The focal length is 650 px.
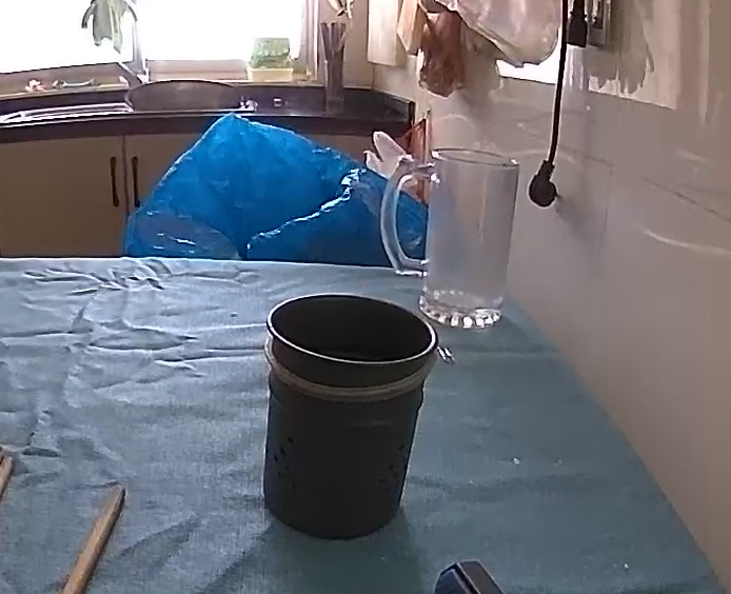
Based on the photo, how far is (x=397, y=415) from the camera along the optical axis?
11.46 inches

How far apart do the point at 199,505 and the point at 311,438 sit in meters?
0.080

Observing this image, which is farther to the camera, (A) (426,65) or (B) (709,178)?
(A) (426,65)

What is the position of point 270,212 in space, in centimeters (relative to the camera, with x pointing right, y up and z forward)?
(-13.9, 12.7, 95.7)

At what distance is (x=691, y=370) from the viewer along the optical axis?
1.727ft

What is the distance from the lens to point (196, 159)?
0.885 metres

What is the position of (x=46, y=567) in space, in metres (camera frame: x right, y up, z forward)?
(-0.145, -0.126, 0.254)

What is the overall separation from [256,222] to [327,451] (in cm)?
70.1

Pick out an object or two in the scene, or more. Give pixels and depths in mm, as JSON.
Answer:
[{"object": "dark holder", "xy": [348, 432], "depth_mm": 286}]

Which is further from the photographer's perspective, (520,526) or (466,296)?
(466,296)

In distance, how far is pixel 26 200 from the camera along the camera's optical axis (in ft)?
4.905

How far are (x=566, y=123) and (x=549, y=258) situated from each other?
0.581 ft

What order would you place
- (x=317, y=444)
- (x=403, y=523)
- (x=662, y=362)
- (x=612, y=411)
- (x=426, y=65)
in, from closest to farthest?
1. (x=317, y=444)
2. (x=403, y=523)
3. (x=662, y=362)
4. (x=612, y=411)
5. (x=426, y=65)

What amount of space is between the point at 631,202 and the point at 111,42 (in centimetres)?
162.4

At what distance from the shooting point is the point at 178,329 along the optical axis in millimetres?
515

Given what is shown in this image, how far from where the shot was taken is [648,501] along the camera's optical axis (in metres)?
0.370

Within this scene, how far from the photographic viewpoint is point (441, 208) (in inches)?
22.69

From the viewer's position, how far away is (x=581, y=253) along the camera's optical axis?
0.748 metres
